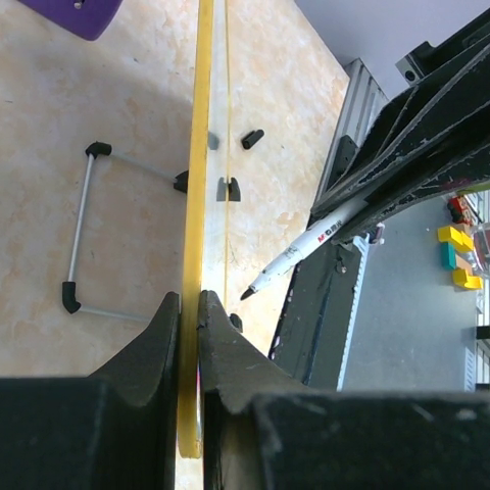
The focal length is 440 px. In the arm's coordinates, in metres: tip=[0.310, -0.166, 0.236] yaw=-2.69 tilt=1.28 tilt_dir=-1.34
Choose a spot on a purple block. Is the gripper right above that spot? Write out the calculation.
Purple block: at (86, 20)
Where the gripper would land: (9, 353)
Offset right in the picture ≈ 0.018 m
Offset up in the picture ≈ 0.299 m
Picture right, in the arm's axes = (cos(yaw), sin(yaw)) = (cos(-2.69), sin(-2.69)) = (-0.900, -0.436)
Picture up, in the arm's axes = (-sin(yaw), cos(yaw)) = (0.436, -0.900)
Move = offset right × picture right + offset up × picture up = 0.018 × (-0.900, -0.436) + 0.299 × (0.436, -0.900) = (0.114, -0.277) m
Target = tip + move = (0.310, -0.166) + (0.114, -0.277) = (0.424, -0.443) m
Distance to move = √(0.114² + (-0.277)²) = 0.300 m
Lined up (within 0.02 m)? 0.300 ≥ 0.02, so no
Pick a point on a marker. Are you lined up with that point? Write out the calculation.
Marker: at (320, 232)
Where the gripper would land: (9, 353)
Offset right in the picture ≈ 0.078 m
Offset up in the picture ≈ 0.044 m
Picture right, in the arm's axes = (cos(yaw), sin(yaw)) = (cos(-2.69), sin(-2.69)) = (-0.900, -0.436)
Picture up, in the arm's axes = (-sin(yaw), cos(yaw)) = (0.436, -0.900)
Move = offset right × picture right + offset up × picture up = 0.078 × (-0.900, -0.436) + 0.044 × (0.436, -0.900) = (-0.051, -0.074) m
Target = tip + move = (0.310, -0.166) + (-0.051, -0.074) = (0.259, -0.240) m
Distance to move = √((-0.051)² + (-0.074)²) = 0.090 m
Lined up (within 0.02 m)? 0.090 ≥ 0.02, so no
